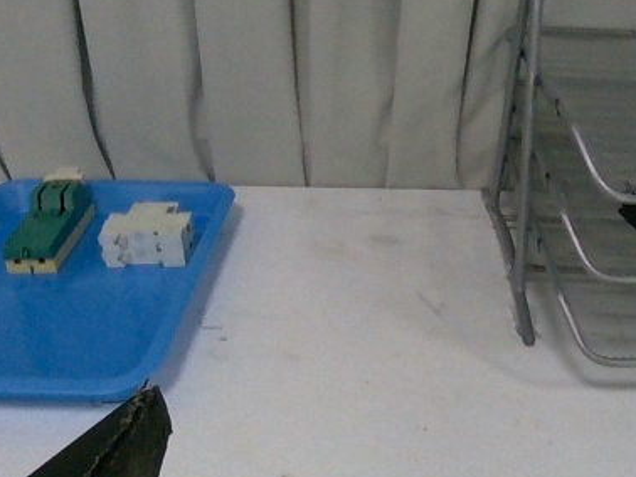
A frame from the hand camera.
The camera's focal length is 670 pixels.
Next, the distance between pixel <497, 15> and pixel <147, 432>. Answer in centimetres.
About 61.6 centimetres.
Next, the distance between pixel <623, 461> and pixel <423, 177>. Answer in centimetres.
About 39.2 centimetres.
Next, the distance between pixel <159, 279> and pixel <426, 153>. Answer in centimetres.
About 30.5 centimetres.
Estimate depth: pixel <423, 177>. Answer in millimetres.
About 733 millimetres.
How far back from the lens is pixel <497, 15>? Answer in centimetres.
About 62.8 centimetres.
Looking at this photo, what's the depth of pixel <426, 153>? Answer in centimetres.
About 71.3 centimetres.
